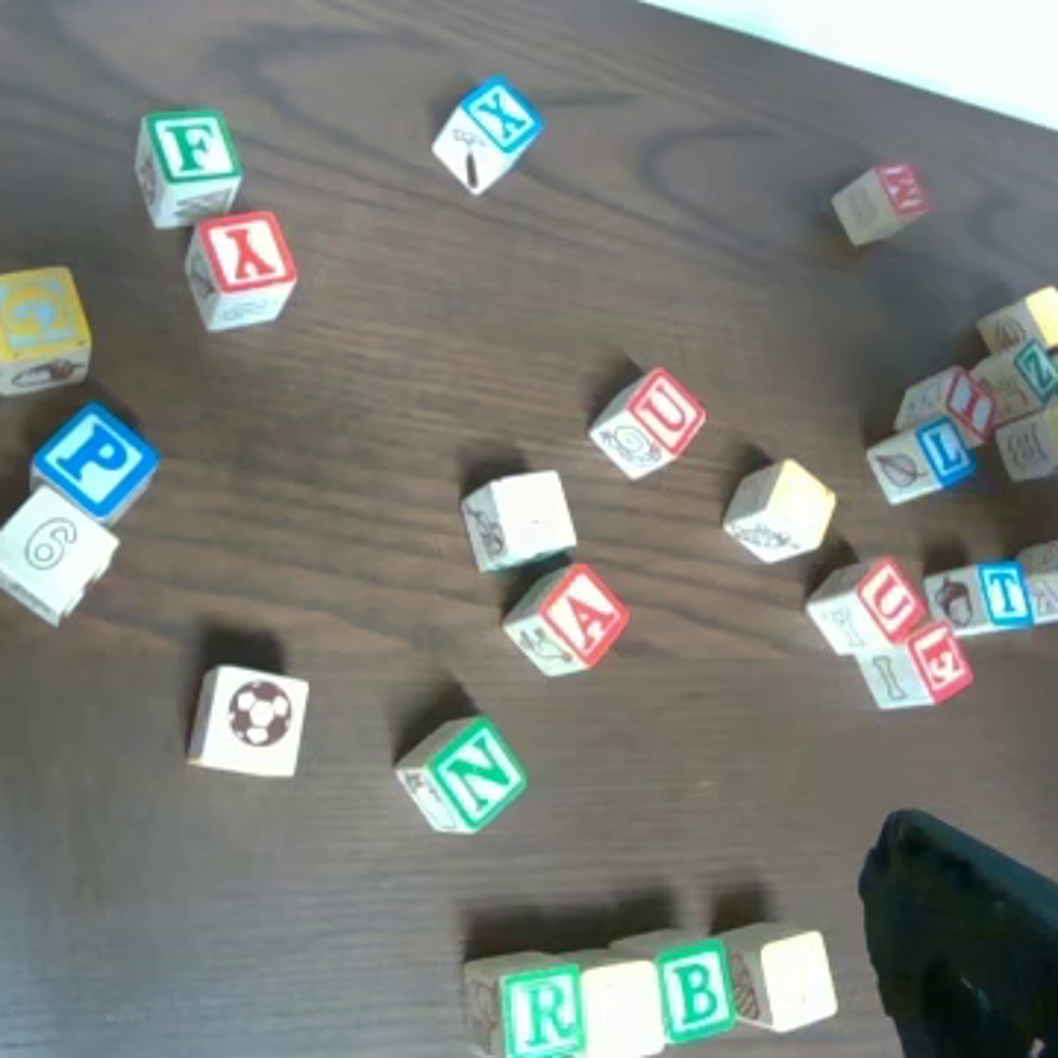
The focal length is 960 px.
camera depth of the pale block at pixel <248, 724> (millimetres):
302
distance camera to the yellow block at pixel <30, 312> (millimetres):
311
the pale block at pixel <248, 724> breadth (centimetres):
3.3
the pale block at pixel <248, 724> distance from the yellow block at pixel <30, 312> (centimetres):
15.1
